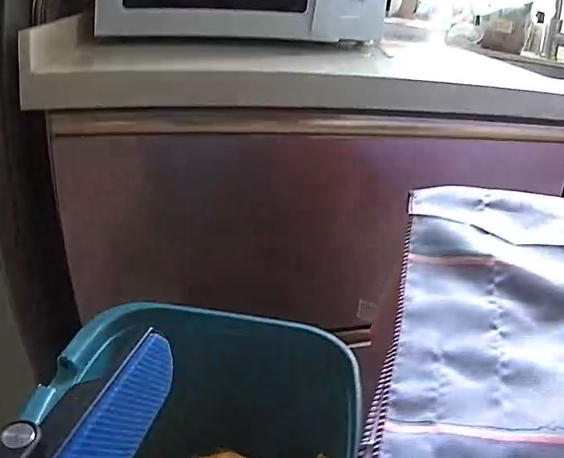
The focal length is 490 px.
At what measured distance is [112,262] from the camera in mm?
599

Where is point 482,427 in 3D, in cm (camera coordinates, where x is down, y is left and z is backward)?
(9.4, -8.8, -20.1)

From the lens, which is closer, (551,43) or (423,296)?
(423,296)

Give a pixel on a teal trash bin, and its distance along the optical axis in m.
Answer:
(278,376), 0.363 m

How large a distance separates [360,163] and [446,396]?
400 mm

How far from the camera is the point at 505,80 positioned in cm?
63.1

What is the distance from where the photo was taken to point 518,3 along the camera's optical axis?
38.32 inches

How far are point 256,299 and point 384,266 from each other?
0.181 meters

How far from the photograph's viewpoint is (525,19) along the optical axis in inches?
38.97

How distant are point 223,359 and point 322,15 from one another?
519mm

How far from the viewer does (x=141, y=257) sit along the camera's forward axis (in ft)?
1.974

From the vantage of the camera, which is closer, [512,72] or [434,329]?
[434,329]

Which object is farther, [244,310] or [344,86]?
[244,310]

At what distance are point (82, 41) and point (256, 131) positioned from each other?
35.3 centimetres

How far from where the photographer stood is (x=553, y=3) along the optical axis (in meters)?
1.020

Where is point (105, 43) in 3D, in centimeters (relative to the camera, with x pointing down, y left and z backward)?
(-27.0, 27.7, -67.7)

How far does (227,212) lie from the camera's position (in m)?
0.590

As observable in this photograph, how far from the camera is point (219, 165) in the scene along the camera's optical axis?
0.561 meters
